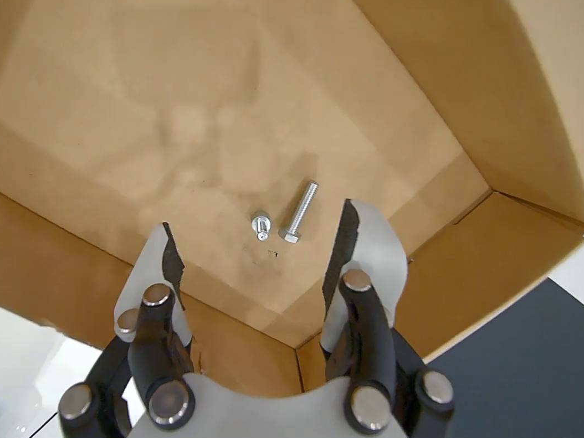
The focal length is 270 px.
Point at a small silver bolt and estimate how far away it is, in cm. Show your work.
Position in the image: (260, 220)
Endpoints: (261, 211), (261, 241)
Size in pixels = 241 - 211 = 30 px
True size ≈ 1.9 cm
Depth = focal length · true size / size in pixels = 270 · 1.9 / 30 = 17.1 cm
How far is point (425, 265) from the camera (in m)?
0.19
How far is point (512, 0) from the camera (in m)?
0.07
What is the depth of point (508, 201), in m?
0.17
